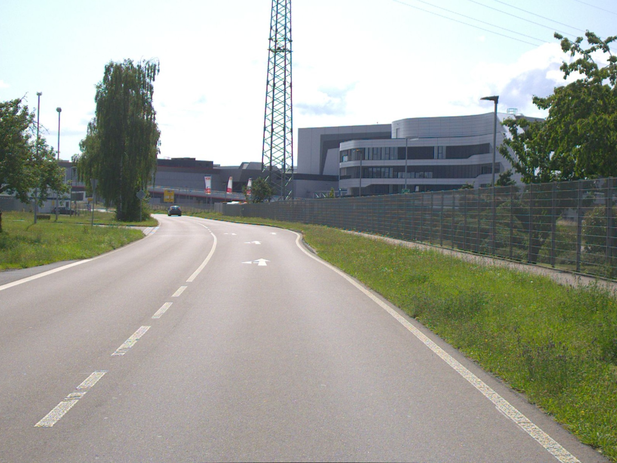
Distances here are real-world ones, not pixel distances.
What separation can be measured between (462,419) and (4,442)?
328 centimetres

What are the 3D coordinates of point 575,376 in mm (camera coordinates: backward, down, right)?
(-10616, 1153, 2142)

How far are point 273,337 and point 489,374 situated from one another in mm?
3944

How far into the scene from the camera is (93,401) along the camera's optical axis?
10.4 metres

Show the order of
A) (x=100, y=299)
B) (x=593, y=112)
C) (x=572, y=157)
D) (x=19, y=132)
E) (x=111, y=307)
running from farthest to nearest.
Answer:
(x=19, y=132) > (x=572, y=157) > (x=593, y=112) > (x=100, y=299) > (x=111, y=307)

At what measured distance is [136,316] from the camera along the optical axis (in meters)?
18.4

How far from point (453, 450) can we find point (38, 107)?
127 ft

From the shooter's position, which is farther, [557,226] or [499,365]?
[557,226]

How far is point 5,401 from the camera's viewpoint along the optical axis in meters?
10.3

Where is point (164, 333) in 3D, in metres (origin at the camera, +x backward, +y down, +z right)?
(-15.95, 1.22, -1.74)

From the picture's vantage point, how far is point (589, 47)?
33160mm

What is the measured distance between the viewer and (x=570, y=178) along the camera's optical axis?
3547 centimetres

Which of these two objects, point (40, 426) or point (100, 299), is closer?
point (40, 426)

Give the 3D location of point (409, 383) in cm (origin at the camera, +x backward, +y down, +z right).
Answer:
(-1151, 131, 88)

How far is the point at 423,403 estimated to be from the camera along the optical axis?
410 inches

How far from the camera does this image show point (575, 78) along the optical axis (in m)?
33.4

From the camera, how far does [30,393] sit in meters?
10.8

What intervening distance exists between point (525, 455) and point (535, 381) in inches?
120

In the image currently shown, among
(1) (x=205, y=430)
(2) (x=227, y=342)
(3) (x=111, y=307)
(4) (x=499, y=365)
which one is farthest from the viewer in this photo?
(3) (x=111, y=307)

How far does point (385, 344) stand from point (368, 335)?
1105 mm

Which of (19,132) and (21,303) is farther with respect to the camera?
(19,132)

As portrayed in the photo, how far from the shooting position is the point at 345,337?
51.2ft

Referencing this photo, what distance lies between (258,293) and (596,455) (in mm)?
15151
